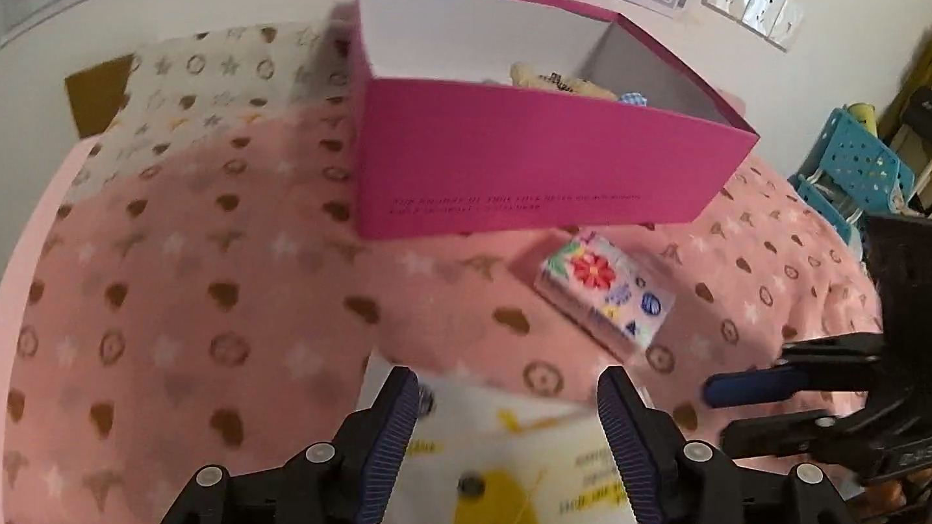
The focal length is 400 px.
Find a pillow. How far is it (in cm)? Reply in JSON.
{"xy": [214, 89], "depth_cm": 28.0}
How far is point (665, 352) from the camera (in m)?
0.232
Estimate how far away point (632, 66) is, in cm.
38.1
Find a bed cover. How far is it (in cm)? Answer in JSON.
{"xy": [181, 335], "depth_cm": 15.1}
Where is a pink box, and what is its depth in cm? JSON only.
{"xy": [545, 154], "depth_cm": 21.6}
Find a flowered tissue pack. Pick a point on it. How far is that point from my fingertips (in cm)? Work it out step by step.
Where the fingertips would meet: pixel (507, 375), depth ≈ 13.1 cm
Flowered tissue pack: pixel (604, 296), depth ≈ 21.2 cm
Forward = object depth - fingertip depth = 21.2 - 13.1 = 8.1 cm
Right of the fingertips ≈ 5.3 cm
Down from the fingertips ≈ -2.1 cm
Total distance = sqrt(forward^2 + right^2 + down^2) = sqrt(8.1^2 + 5.3^2 + (-2.1)^2) = 9.9 cm
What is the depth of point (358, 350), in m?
0.181
